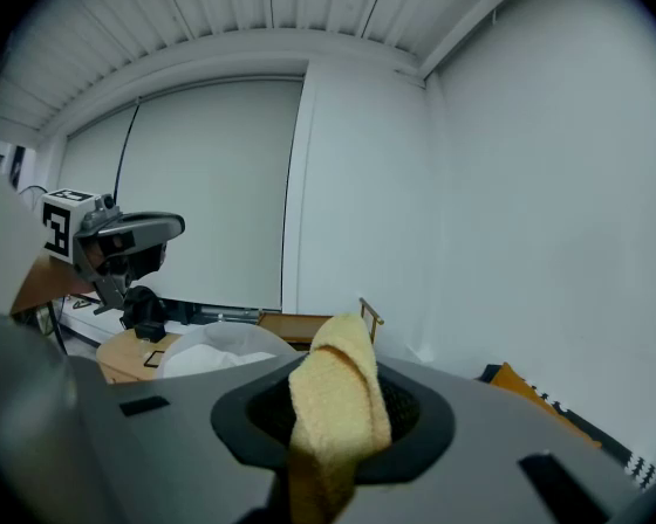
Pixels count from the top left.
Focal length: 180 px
How far back from the lens is the spot at <457, 243>, in cm? A rough figure will do. -> 96 centimetres
Depth estimate for the spot at <469, 143>, please. Measure in cm. A rough figure will do. -> 81 centimetres
Depth of the spot at <325, 307> from the viewer, in cm? A rough figure will do. -> 120 centimetres
